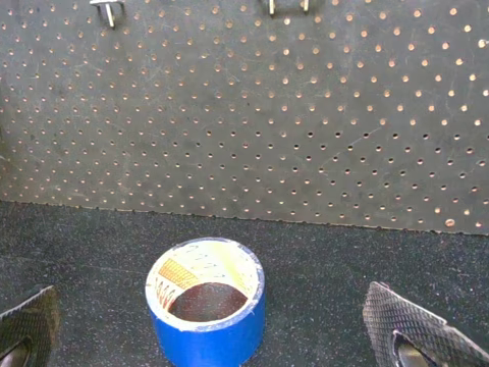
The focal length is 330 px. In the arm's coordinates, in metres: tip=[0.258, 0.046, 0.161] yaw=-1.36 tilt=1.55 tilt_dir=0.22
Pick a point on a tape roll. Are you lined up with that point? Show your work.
Tape roll: at (205, 342)
Spot straight below the gripper: below the image
Gap right in the image ≈ -0.014 m
Gap up in the image ≈ 0.062 m
Image right, in the arm's axes = (cos(yaw), sin(yaw)) = (cos(-1.36), sin(-1.36)) = (0.209, -0.978)
Image up, in the arm's axes = (-sin(yaw), cos(yaw)) = (0.978, 0.209)
Move = gap right × image right + gap up × image up = -0.014 × (0.209, -0.978) + 0.062 × (0.978, 0.209) = (0.058, 0.027) m
Target = tip + move = (0.258, 0.046) + (0.058, 0.027) = (0.316, 0.073) m
Distance to move = √(0.058² + 0.027²) = 0.064 m
Lined up (within 0.02 m)? 0.064 ≥ 0.02, so no
